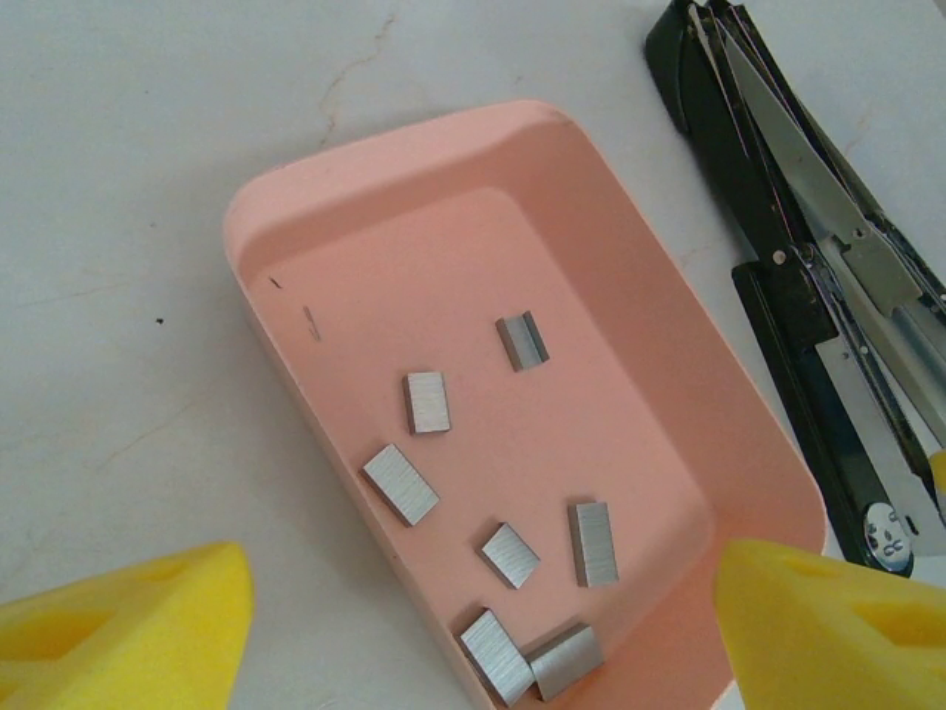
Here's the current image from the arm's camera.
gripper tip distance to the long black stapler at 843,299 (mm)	233
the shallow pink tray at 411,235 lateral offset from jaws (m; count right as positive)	-0.025
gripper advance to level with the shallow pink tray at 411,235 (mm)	139
